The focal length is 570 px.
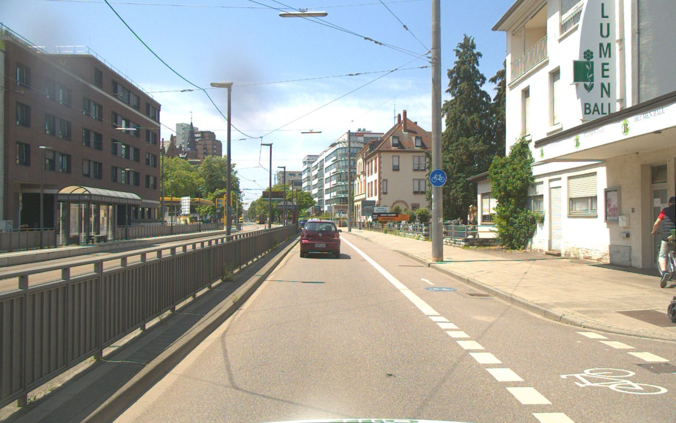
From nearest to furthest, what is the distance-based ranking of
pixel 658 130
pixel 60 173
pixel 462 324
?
pixel 462 324 < pixel 658 130 < pixel 60 173

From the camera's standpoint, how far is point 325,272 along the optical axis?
55.9 ft

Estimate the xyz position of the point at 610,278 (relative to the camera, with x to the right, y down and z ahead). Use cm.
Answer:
(649, 162, 1381)

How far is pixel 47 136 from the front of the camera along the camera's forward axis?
4804 centimetres

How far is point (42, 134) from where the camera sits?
1858 inches

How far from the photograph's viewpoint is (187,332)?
23.1 ft

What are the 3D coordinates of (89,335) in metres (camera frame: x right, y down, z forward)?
(-2.34, 1.12, 5.25)

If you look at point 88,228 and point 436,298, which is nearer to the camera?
point 436,298

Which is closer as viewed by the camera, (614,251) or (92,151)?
(614,251)

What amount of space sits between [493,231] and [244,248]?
657 inches

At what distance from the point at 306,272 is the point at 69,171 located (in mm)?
43467

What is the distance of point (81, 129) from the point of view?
5495 cm

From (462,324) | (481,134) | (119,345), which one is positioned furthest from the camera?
(481,134)

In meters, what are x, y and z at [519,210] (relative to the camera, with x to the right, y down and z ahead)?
(7.57, 0.11, 24.41)

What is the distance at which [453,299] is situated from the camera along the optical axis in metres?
11.6

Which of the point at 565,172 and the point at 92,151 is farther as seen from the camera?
the point at 92,151

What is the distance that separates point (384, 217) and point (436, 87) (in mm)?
52568

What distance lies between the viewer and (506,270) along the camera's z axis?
655 inches

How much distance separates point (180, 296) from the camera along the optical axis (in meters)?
8.74

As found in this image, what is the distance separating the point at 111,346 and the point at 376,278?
10385mm

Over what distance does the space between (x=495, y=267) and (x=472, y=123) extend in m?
29.8

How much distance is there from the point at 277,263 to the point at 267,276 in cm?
384

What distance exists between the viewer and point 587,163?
690 inches
